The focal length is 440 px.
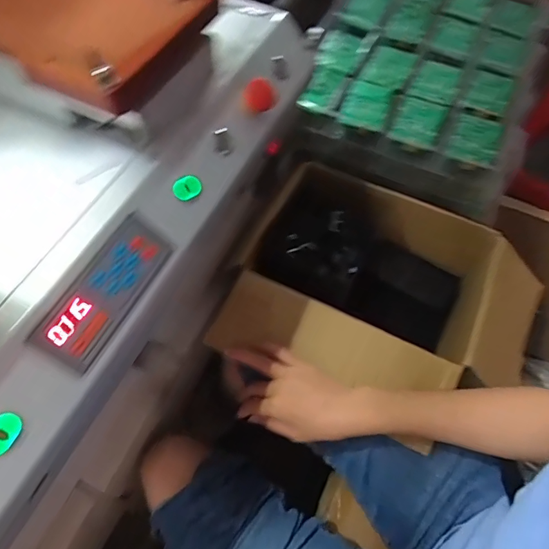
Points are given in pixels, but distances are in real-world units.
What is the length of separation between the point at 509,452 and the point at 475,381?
0.09 meters

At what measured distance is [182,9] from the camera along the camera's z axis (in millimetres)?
356

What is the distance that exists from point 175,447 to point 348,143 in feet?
1.60

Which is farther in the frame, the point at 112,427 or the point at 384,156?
the point at 384,156

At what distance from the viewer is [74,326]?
287mm

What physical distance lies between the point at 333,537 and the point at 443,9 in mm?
823

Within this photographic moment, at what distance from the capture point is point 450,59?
2.275 ft

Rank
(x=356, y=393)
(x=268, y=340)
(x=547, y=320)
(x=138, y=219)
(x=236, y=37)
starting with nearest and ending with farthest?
(x=138, y=219) < (x=236, y=37) < (x=356, y=393) < (x=268, y=340) < (x=547, y=320)

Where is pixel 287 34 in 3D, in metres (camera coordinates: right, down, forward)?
(0.013, -0.245, 0.449)

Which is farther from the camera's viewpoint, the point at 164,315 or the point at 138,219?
the point at 164,315

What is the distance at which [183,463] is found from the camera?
0.56m

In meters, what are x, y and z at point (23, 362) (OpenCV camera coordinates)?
(-0.157, 0.055, 0.272)

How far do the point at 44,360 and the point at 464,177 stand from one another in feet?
1.84

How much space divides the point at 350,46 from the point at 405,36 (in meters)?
0.10

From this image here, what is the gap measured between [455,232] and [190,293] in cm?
39.3

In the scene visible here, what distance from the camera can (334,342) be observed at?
1.759 ft

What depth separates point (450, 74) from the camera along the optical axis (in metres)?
0.68

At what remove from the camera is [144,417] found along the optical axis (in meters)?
0.60

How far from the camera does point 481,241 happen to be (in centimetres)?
63.6

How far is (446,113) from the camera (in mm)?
638

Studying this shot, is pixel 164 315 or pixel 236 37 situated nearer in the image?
pixel 236 37

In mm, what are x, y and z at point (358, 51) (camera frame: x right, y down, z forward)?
(130, -349, 688)

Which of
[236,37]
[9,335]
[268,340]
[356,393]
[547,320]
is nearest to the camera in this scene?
[9,335]
